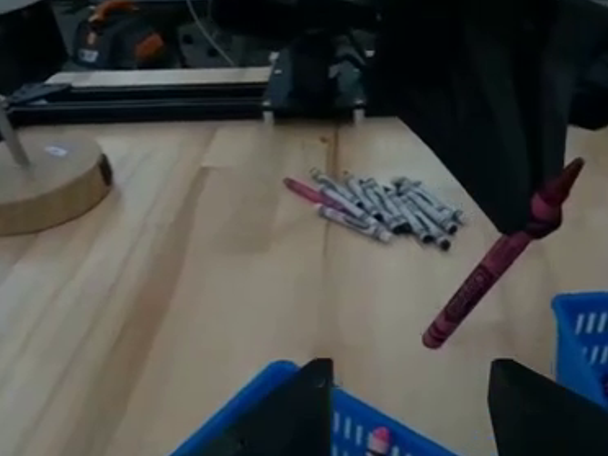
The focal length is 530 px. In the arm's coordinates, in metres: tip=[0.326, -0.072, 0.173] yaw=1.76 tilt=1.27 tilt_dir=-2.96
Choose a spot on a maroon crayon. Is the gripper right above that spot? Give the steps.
Maroon crayon: at (491, 268)
Where the gripper would land: below the picture
Gap right in the picture ≈ 0.028 m
Gap up in the picture ≈ 0.065 m
Picture right, in the arm's axes = (cos(yaw), sin(yaw)) = (cos(1.76), sin(1.76)) = (-0.188, 0.982)
Picture up, in the arm's axes = (-sin(yaw), cos(yaw)) = (-0.982, -0.188)
Move = gap right · picture right + gap up · picture up = 0.028 · (-0.188, 0.982) + 0.065 · (-0.982, -0.188) = (-0.069, 0.015) m
New position = tip + move = (0.326, -0.072) + (-0.069, 0.015) = (0.257, -0.057) m
Length of the move = √((-0.069)² + 0.015²) = 0.071 m
Lined up (within 0.02 m)? 0.071 ≥ 0.02, so no
